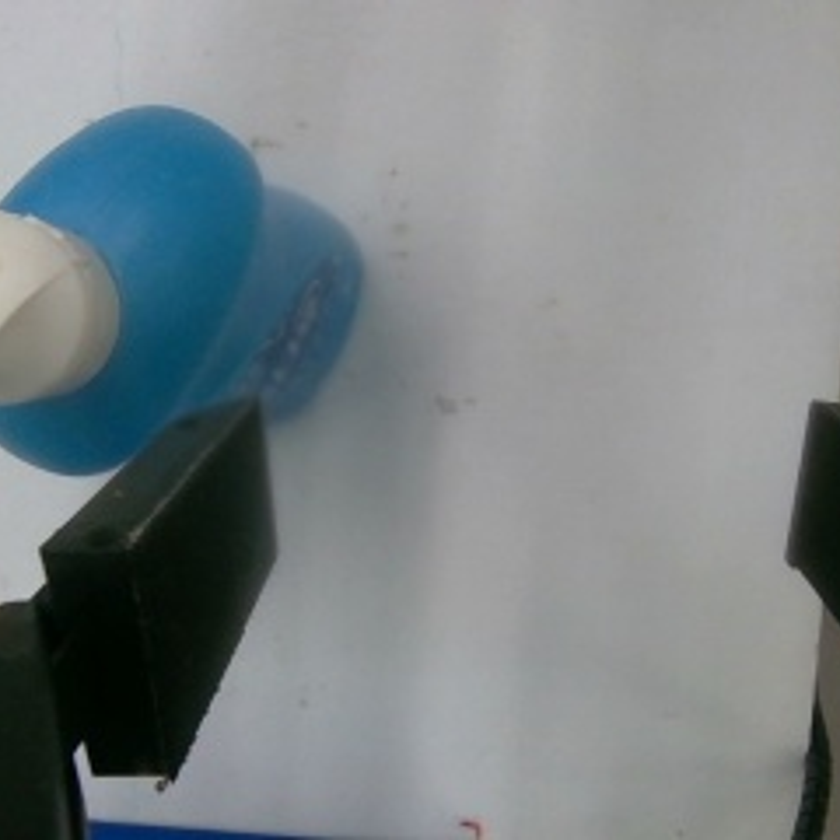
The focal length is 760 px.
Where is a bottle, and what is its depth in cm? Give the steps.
Location: (173, 278)
Edges: (14, 457), (251, 158)
Span in the image = √((251 − 14)² + (457 − 158)²) = 382 px
Real span ≈ 7.9 cm
Distance from the camera = focal length × real span ÷ span in the image = 760 × 7.9 ÷ 382 = 15.7 cm
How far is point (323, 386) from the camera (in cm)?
31.4
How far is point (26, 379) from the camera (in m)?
0.13
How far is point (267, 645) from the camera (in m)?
0.33
